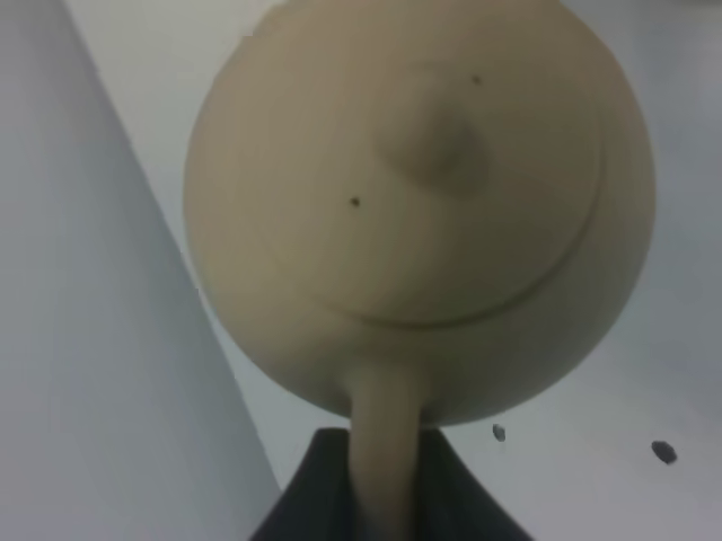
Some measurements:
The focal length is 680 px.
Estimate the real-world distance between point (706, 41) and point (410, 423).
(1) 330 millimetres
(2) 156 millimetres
2
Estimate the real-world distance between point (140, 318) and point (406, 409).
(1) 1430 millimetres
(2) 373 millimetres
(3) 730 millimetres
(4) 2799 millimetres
2
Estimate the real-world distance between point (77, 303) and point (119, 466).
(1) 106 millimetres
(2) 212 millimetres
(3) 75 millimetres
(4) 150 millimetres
1
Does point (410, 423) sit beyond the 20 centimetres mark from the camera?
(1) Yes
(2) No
2
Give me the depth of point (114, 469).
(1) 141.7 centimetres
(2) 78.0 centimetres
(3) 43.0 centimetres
3
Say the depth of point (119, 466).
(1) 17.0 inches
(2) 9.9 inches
1
